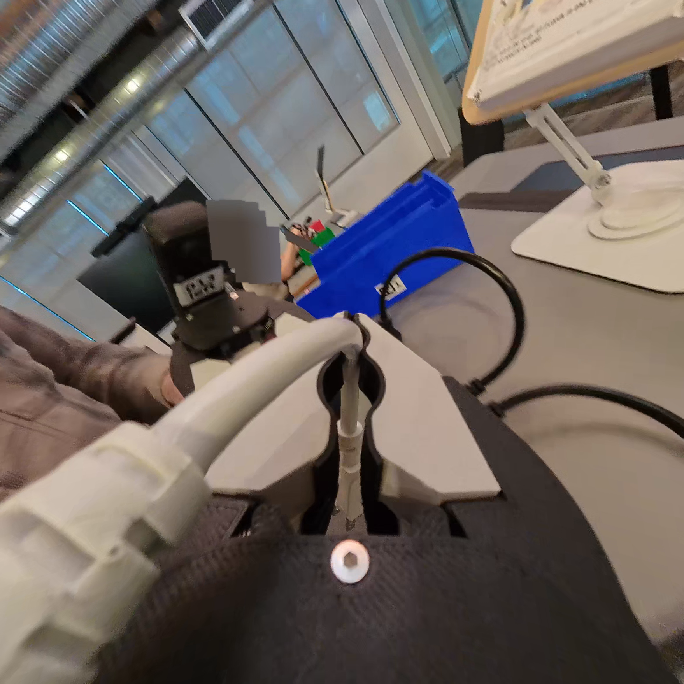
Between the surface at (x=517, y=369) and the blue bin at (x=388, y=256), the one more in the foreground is the surface at (x=517, y=369).
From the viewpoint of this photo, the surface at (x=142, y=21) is 3.369 m away.
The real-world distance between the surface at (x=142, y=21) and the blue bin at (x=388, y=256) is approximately 4.828 m.
